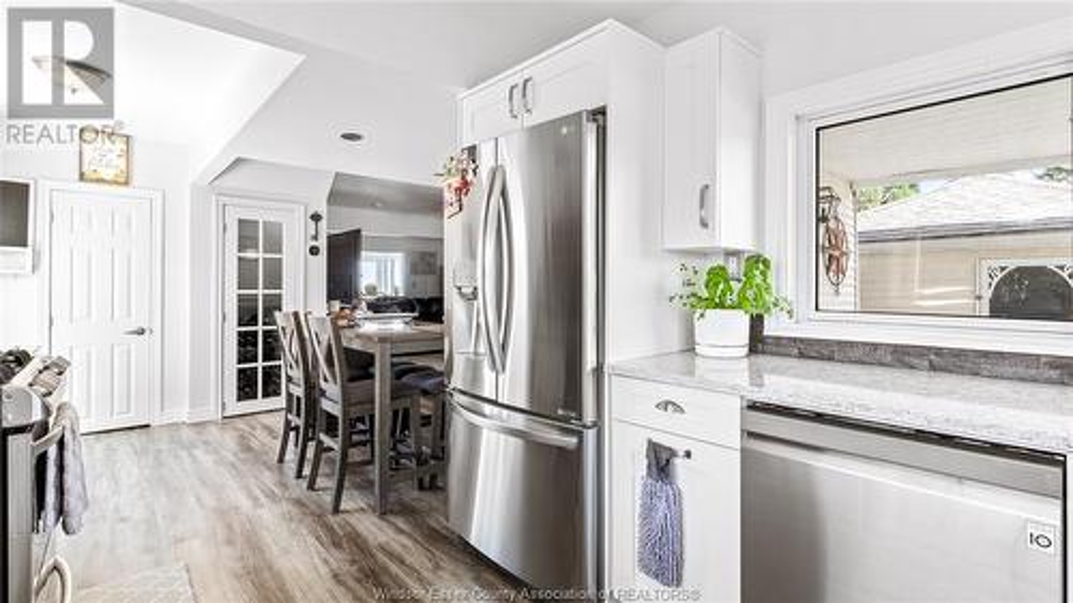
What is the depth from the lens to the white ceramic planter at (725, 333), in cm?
197.0
